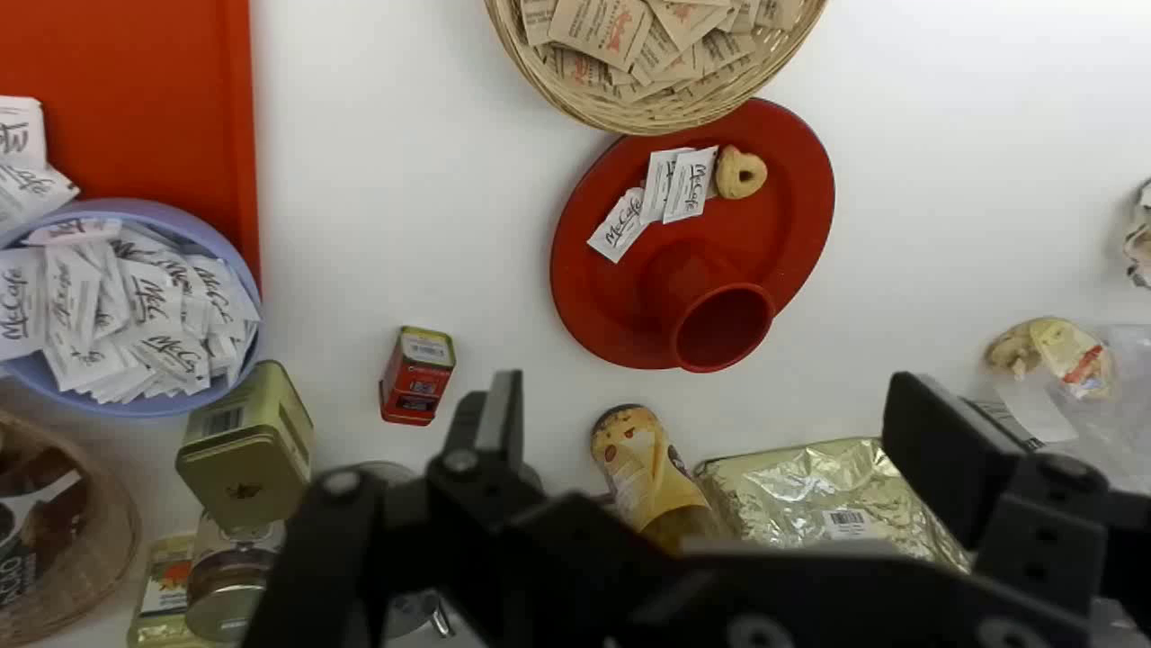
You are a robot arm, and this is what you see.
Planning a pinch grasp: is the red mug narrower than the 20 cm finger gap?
yes
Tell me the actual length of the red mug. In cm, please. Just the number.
11.8
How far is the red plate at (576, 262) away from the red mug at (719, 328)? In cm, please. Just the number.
14.1
